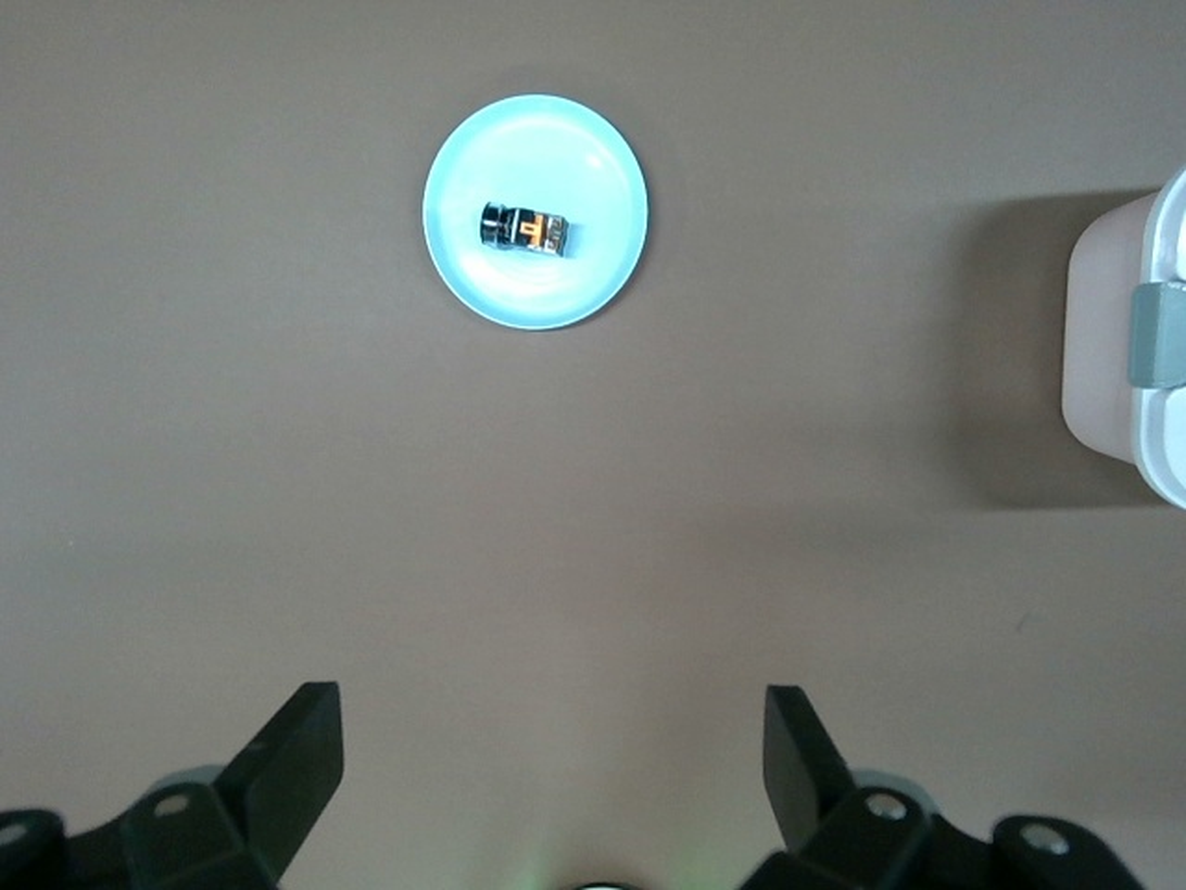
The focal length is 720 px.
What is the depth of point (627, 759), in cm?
67.3
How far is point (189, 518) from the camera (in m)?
0.67
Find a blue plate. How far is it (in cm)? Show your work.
Pixel: (542, 152)
Edge pixels: (483, 315), (586, 110)
Size in pixels = √((586 − 483)² + (315 − 110)²) = 229 px
Physical size ≈ 18.5 cm
Depth = focal length × physical size / size in pixels = 720 × 18.5 / 229 = 58.2 cm
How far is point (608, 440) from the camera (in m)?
0.63
